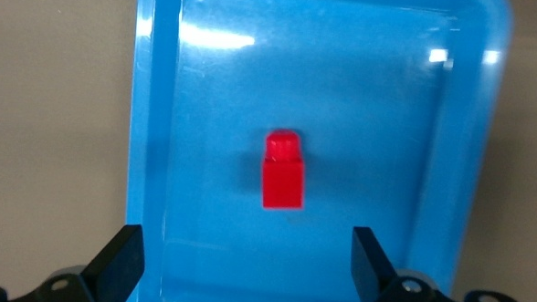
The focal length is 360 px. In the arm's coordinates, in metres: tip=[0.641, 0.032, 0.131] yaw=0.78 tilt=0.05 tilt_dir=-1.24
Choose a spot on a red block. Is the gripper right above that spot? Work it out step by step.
Red block: at (283, 173)
Where the gripper would land: (258, 178)
Error right in the image ~ 0.018 m
Error up in the image ~ 0.003 m
Image right, in the arm's axes = (cos(yaw), sin(yaw)) = (cos(0.78), sin(0.78)) = (0.711, 0.703)
Image up, in the arm's axes = (-sin(yaw), cos(yaw)) = (-0.703, 0.711)
Move = error right * image right + error up * image up = 0.018 * (0.711, 0.703) + 0.003 * (-0.703, 0.711) = (0.011, 0.015) m
Target = tip + move = (0.641, 0.032) + (0.011, 0.015) = (0.652, 0.047) m
Length of the move = sqrt(0.011**2 + 0.015**2) = 0.019 m
Lined up (within 0.02 m)? 0.019 < 0.02, so yes
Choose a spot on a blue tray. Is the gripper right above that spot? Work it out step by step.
Blue tray: at (373, 59)
Where the gripper would land: (258, 178)
Error right in the image ~ 0.091 m
Error up in the image ~ 0.087 m
Image right, in the arm's axes = (cos(yaw), sin(yaw)) = (cos(0.78), sin(0.78)) = (0.711, 0.703)
Image up, in the arm's axes = (-sin(yaw), cos(yaw)) = (-0.703, 0.711)
Move = error right * image right + error up * image up = 0.091 * (0.711, 0.703) + 0.087 * (-0.703, 0.711) = (0.004, 0.126) m
Target = tip + move = (0.641, 0.032) + (0.004, 0.126) = (0.645, 0.158) m
Length of the move = sqrt(0.004**2 + 0.126**2) = 0.126 m
Lined up (within 0.02 m)? 0.126 >= 0.02, so no
